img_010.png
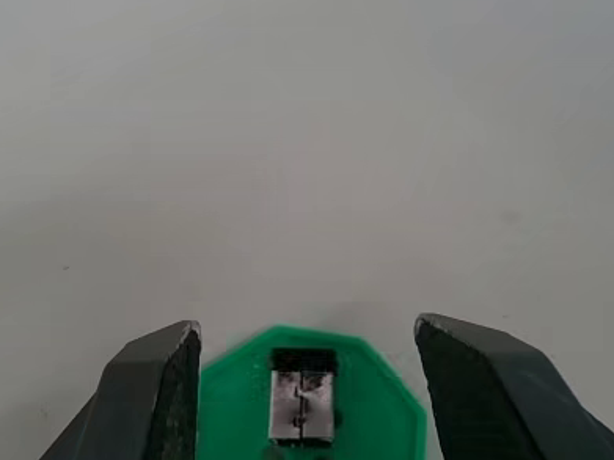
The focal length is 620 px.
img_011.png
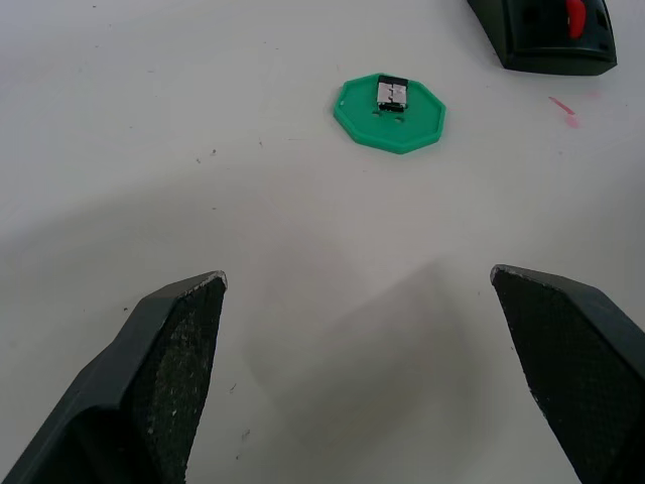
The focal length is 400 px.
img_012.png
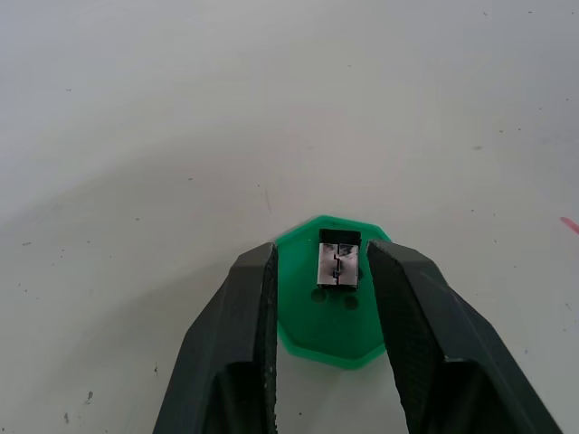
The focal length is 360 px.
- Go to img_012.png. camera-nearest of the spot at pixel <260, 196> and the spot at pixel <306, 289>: spot at pixel <306, 289>
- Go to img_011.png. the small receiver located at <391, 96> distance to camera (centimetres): 18.2
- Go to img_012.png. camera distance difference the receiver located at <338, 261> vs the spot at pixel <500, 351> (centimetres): 5.1
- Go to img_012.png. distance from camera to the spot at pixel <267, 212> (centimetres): 14.4
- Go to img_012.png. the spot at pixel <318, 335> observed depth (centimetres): 10.5
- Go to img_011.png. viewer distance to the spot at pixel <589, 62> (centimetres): 21.1
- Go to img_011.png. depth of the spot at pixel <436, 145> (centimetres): 17.7
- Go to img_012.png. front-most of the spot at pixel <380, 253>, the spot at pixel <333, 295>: spot at pixel <380, 253>
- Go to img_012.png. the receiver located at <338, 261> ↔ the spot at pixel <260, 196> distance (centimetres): 5.1
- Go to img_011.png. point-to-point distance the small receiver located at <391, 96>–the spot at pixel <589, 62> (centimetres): 12.0
